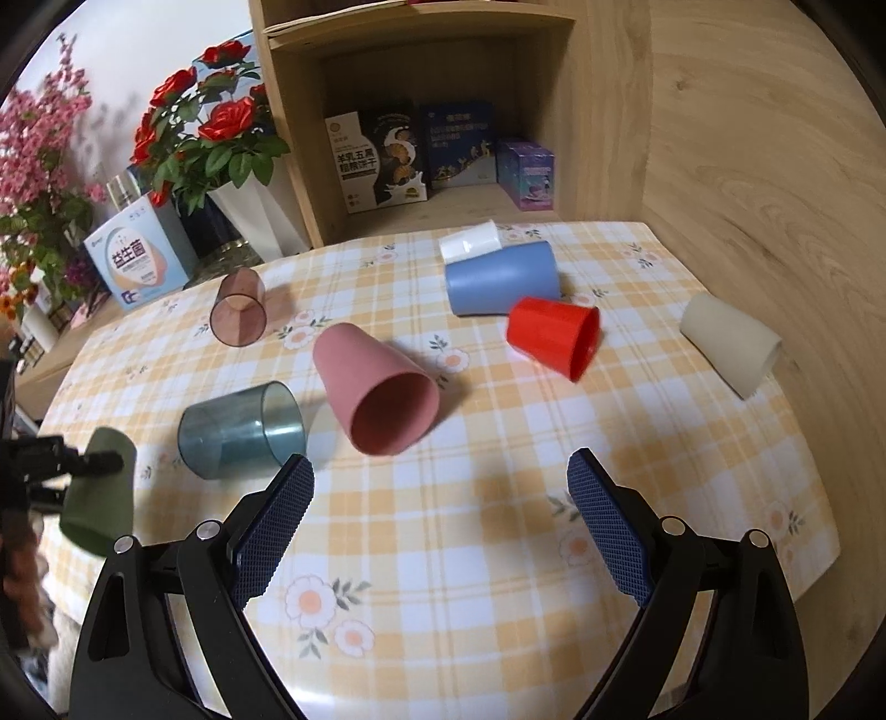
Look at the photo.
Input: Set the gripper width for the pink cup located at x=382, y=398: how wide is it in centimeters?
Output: 6.1
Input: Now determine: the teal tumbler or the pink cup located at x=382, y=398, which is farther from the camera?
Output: pink cup
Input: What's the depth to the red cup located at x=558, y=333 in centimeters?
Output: 24.9
